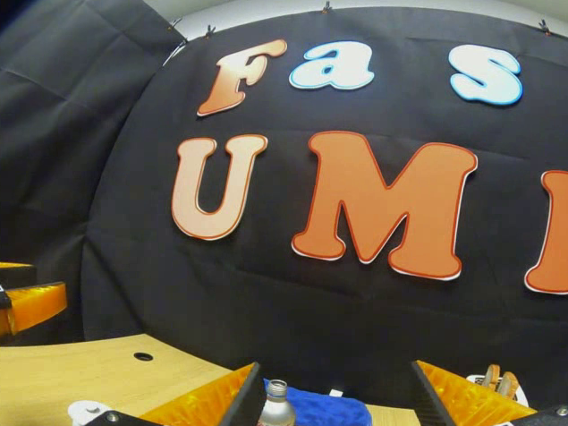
**How far back from the lens is the folded blue cloth at 321,414?**
Estimated at 17.0 inches.

**I'd like the distance from the camera to pixel 385,169.**
It's roughly 21.8 inches from the lens.

**Give me the direct distance from pixel 525,390 to the folded blue cloth at 321,414.**
I'd say 17.9 inches.

**In the actual world, pixel 385,169 is how far from pixel 540,184?**
It comes to 13.4 inches.

